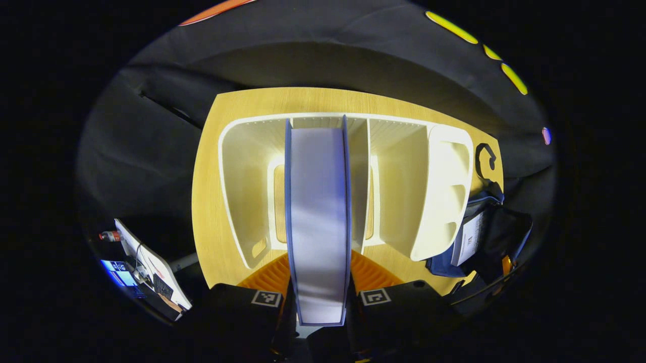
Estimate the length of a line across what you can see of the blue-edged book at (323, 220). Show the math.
True size ≈ 4.3 cm
Opposite edges: (285, 222), (350, 220)
Apparent size = √((350 − 285)² + (222 − 220)²) = 65 px
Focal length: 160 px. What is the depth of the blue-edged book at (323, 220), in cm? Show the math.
Distance = focal length × true size / apparent size = 160 × 4.3 / 65 = 10.6 cm
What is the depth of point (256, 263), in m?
0.204
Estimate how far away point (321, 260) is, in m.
0.098
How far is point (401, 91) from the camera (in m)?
0.292
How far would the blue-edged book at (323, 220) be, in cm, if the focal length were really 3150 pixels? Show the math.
Distance = focal length × true size / apparent size = 3150 × 4.3 / 65 = 208.4 cm
